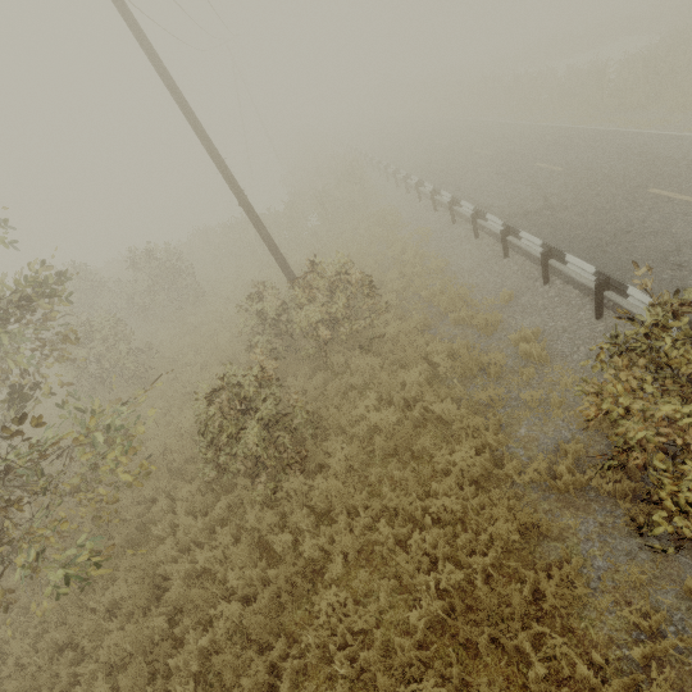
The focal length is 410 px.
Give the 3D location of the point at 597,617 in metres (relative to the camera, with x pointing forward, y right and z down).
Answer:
(4.59, 2.92, 3.15)

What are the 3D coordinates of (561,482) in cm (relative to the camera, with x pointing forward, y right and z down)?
(570, 306, 195)

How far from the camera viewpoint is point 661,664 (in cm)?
405

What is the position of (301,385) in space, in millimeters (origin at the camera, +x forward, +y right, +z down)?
(10196, -1099, 999)

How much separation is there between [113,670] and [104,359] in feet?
30.3

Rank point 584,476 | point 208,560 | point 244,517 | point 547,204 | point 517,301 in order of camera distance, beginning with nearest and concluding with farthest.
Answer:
point 584,476
point 208,560
point 244,517
point 517,301
point 547,204

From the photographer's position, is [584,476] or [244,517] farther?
[244,517]

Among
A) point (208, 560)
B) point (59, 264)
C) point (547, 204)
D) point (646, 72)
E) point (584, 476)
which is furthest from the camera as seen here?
point (59, 264)

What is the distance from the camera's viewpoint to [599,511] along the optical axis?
542 cm

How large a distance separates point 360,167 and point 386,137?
14.2m

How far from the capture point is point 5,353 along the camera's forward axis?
705cm

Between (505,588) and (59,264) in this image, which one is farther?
(59,264)

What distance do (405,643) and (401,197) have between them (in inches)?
750

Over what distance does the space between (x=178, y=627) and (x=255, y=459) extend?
10.6ft

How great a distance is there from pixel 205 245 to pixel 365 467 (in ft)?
62.7

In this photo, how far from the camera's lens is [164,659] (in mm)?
5921

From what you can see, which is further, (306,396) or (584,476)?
(306,396)

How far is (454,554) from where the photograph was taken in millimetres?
5836

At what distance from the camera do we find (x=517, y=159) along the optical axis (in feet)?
58.1

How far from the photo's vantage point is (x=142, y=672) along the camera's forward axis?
5745 mm

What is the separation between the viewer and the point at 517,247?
11889mm

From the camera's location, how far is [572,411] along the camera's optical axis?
6.79m

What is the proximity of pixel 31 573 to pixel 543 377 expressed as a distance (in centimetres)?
891
